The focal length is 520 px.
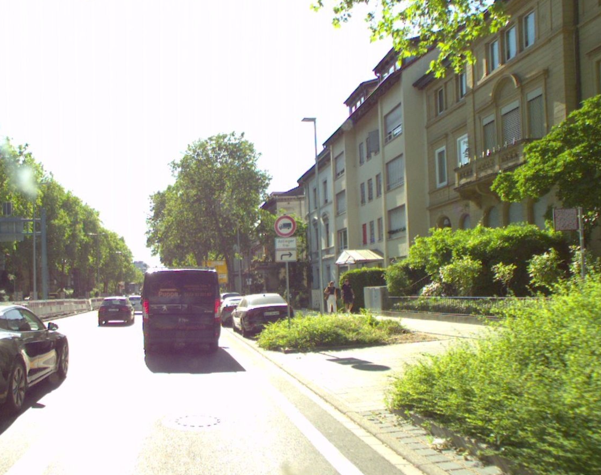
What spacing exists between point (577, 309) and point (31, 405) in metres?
6.50

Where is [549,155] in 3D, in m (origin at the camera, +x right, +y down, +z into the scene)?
(6.76, -2.20, 17.50)

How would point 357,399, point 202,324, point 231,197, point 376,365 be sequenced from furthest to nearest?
point 231,197 > point 202,324 > point 376,365 > point 357,399

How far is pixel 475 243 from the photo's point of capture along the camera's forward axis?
67.2 feet

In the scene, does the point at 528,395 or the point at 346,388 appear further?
the point at 346,388

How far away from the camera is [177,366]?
1050cm

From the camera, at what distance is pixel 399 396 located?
629cm

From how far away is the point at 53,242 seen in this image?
207 feet

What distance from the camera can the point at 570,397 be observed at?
14.9ft

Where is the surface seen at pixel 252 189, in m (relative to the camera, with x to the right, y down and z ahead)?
(-5.23, -4.72, 53.51)

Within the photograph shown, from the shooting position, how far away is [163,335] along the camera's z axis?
12318 mm

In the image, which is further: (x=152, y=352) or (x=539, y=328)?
(x=152, y=352)

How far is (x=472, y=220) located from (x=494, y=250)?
5.97 meters

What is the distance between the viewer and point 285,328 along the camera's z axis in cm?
1526

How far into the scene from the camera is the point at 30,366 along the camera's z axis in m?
8.86

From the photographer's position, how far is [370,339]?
1342 cm

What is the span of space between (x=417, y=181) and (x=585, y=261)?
14.8m

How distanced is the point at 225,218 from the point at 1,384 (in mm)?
46532

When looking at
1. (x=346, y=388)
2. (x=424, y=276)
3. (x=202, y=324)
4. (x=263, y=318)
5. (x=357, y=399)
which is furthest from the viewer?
(x=424, y=276)

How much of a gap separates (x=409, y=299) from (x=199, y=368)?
1452cm

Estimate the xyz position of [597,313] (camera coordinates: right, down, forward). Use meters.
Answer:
(2.62, 0.73, 5.59)

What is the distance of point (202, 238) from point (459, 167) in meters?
31.4

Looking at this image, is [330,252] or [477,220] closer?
[477,220]
